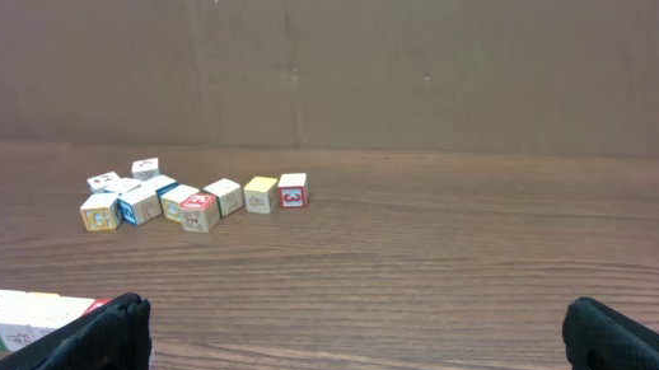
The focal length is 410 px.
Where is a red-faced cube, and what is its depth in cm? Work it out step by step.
Location: (293, 182)
Opposite edges: (291, 175), (294, 207)
Size in pixels = √((294 − 291)² + (207 − 175)²) = 32 px
Real size ≈ 3.9 cm
Depth = focal length × real size / size in pixels = 410 × 3.9 / 32 = 50.0 cm
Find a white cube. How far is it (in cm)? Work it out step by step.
Location: (225, 188)
Opposite edges: (218, 181), (236, 210)
Size in pixels = √((236 − 218)² + (210 − 181)²) = 34 px
Real size ≈ 4.0 cm
Depth = focal length × real size / size in pixels = 410 × 4.0 / 34 = 48.2 cm
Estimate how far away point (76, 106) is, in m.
0.675
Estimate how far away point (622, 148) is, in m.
0.592
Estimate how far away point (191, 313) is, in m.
0.338
